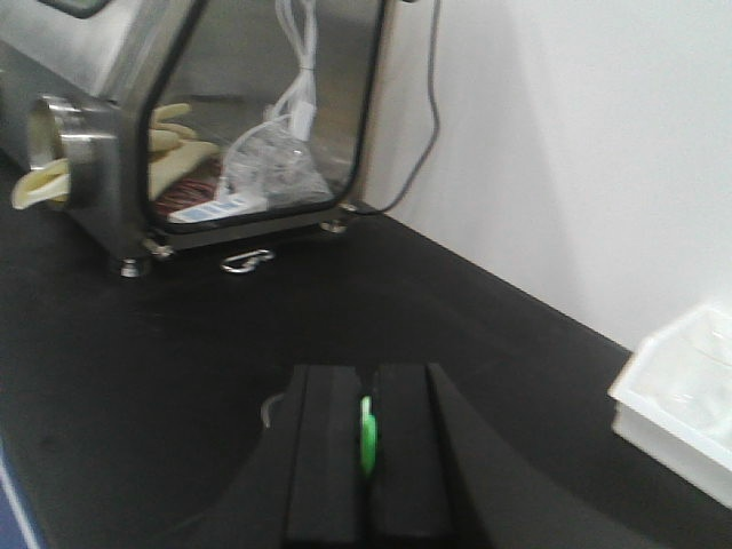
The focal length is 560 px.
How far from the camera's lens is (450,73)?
98.9 centimetres

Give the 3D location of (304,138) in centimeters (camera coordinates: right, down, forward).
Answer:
(-9.5, -18.1, 87.9)

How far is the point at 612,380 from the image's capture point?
75.1cm

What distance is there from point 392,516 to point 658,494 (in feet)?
2.008

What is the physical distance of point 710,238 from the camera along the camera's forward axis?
737mm

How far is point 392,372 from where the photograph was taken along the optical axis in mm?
110

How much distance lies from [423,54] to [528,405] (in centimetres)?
65.4

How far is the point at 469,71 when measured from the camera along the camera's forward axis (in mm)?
960

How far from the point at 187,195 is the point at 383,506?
0.868 m

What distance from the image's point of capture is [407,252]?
1007 millimetres

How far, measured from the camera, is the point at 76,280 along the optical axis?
0.720 m

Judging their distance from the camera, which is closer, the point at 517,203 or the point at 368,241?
the point at 517,203

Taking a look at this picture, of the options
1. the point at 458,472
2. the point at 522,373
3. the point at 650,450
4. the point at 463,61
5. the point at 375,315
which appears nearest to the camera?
the point at 458,472

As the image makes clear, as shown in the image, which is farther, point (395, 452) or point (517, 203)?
point (517, 203)

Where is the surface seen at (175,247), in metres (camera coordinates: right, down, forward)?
(-0.256, -0.010, 0.764)

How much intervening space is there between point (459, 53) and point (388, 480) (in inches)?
38.45

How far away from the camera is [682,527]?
0.539 m

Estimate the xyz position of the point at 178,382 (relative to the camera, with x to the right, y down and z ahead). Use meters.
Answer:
(-0.193, 0.133, 0.588)

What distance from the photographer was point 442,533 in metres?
0.075

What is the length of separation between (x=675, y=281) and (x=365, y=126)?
52.0cm

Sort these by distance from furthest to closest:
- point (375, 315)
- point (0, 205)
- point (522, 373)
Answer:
point (0, 205), point (375, 315), point (522, 373)

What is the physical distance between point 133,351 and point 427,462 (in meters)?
0.596

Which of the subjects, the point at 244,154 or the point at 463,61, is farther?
the point at 463,61
